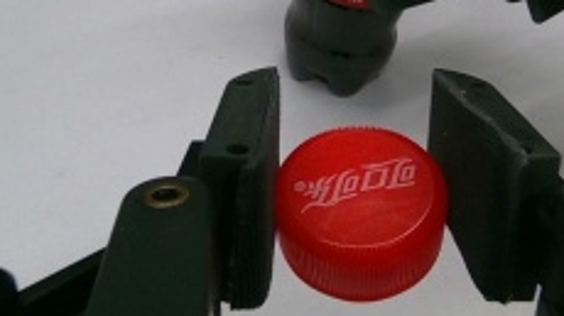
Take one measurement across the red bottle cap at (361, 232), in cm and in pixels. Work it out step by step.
Physical size ≈ 2.8 cm
Edge pixels: (361, 128), (361, 300)
Size in pixels = 300 - 128 = 172 px
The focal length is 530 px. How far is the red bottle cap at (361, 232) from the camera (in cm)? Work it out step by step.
Depth = focal length * physical size / size in pixels = 530 * 2.8 / 172 = 8.6 cm
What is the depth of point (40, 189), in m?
0.232
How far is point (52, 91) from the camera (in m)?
0.267
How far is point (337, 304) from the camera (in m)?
0.221
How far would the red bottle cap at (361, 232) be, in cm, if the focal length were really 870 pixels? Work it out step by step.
Depth = focal length * physical size / size in pixels = 870 * 2.8 / 172 = 14.2 cm
